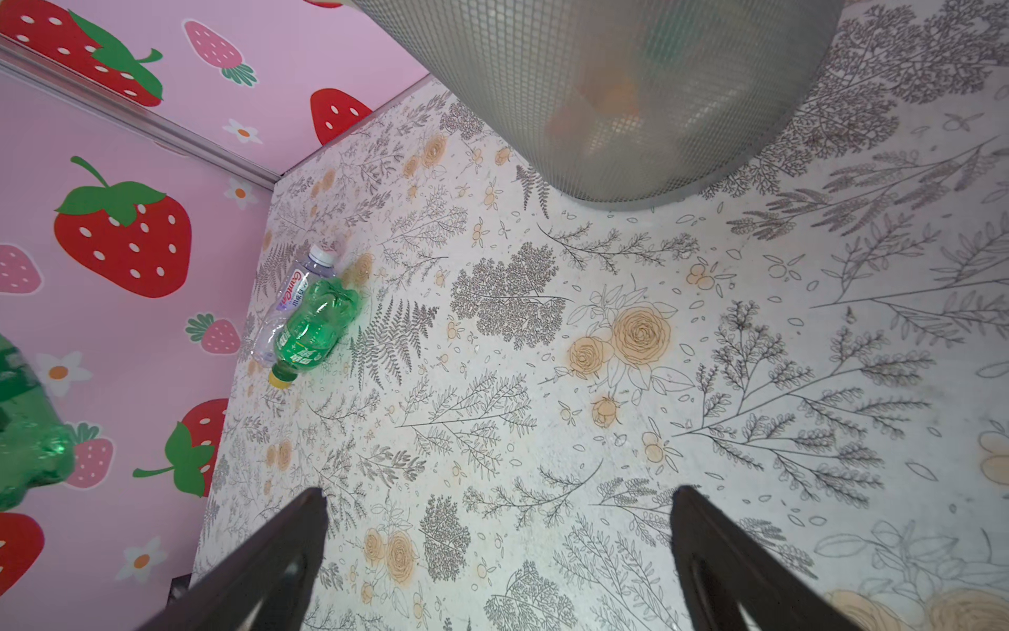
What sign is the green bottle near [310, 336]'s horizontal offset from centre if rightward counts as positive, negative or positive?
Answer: negative
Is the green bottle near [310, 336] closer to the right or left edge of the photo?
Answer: left
